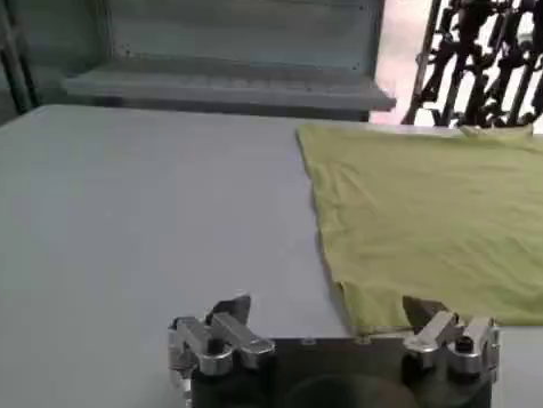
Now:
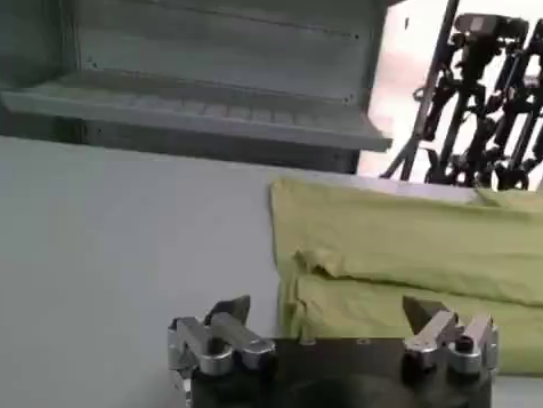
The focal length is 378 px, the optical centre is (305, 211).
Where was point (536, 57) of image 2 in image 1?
[529, 15]
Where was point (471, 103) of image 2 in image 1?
[469, 62]
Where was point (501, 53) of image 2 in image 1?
[493, 13]
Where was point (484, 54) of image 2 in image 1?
[478, 15]
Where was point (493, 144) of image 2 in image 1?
[491, 100]
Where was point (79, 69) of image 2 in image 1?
[115, 55]
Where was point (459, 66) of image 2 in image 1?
[456, 29]
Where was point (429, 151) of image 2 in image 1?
[433, 111]
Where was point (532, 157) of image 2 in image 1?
[530, 111]
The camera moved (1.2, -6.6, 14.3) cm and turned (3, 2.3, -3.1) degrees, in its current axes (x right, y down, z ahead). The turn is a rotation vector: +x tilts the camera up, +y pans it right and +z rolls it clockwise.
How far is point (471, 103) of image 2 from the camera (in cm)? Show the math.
Match in image 1: (469, 62)
Lens distortion: small
With the camera's turn undone = (469, 62) rotated by (-3, -2.3, 3.1) degrees = (455, 95)
Parallax in x = 455 - 471 = -16 px
Pixels from centre = 455 - 305 = 150 px
Depth = (focal length * move right - pixels from centre * move ahead) / parallax = (378 * 1.2 - 150 * 14.3) / (-16) = (453.6 - 2145) / (-16) = -1691.4 / (-16) = 105.7 cm
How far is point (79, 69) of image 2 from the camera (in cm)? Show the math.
Match in image 1: (115, 55)
Lens distortion: small
With the camera's turn undone = (115, 55) rotated by (-3, -2.3, 3.1) degrees = (108, 64)
Parallax in x = 108 - 79 = 29 px
Pixels from centre = 108 - 305 = -197 px
Depth = (focal length * move right - pixels from centre * move ahead) / parallax = (378 * 1.2 - (-197) * 14.3) / 29 = (453.6 - (-2817.1)) / 29 = 3270.7 / 29 = 112.8 cm
